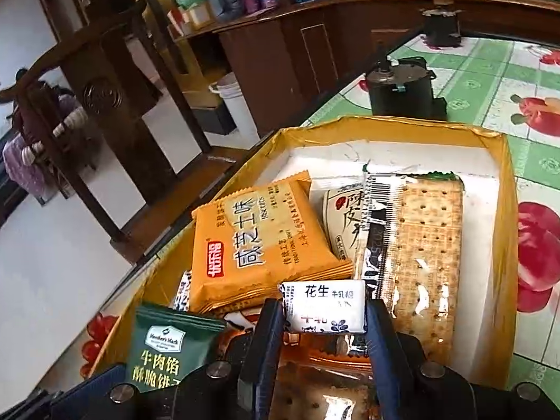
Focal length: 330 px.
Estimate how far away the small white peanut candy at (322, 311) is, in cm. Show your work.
True size: about 2.0 cm
Opposite edges: (322, 280), (322, 333)
Size in pixels = 333 - 280 = 53 px
Distance = focal length * true size / size in pixels = 330 * 2.0 / 53 = 12.5 cm
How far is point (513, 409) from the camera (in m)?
0.060
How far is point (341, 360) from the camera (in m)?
0.114
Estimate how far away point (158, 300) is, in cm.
18.7
